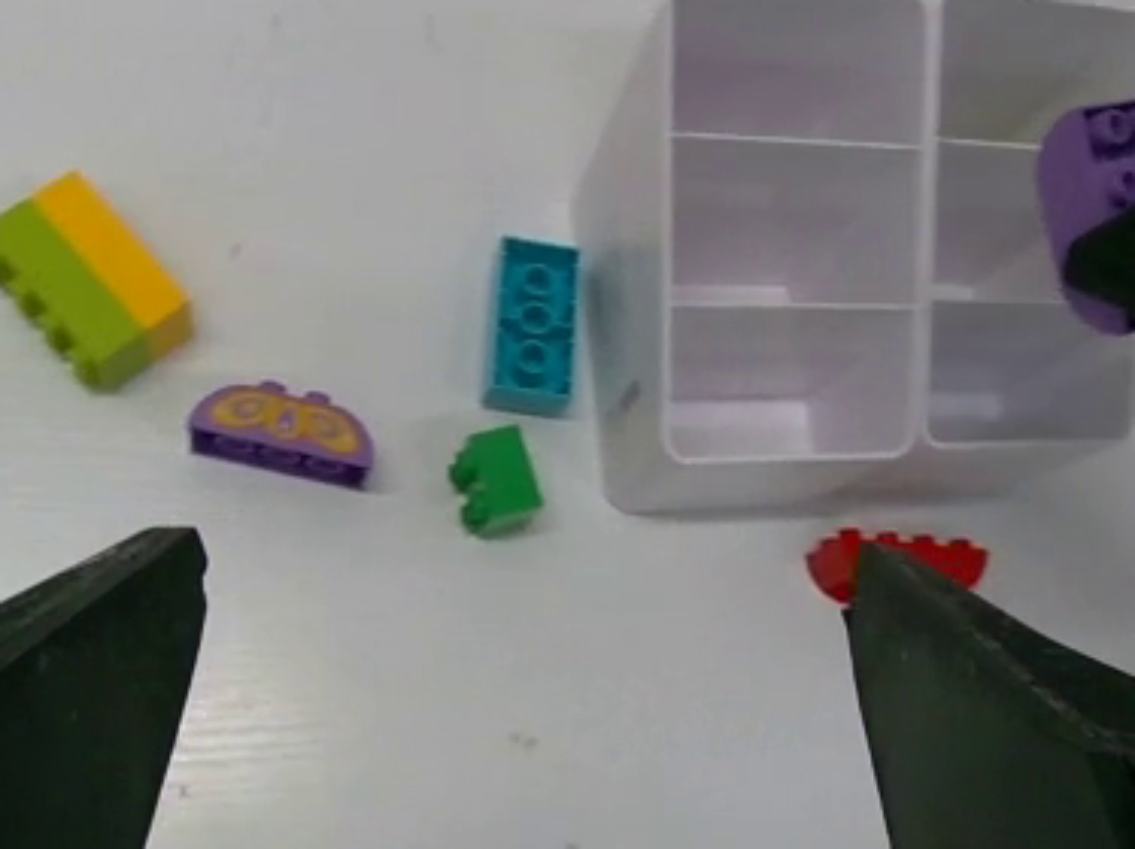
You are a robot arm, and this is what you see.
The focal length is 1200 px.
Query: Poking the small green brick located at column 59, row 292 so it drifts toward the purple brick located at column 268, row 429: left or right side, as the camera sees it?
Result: left
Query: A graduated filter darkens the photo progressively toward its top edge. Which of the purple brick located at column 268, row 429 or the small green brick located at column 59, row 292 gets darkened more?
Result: the small green brick
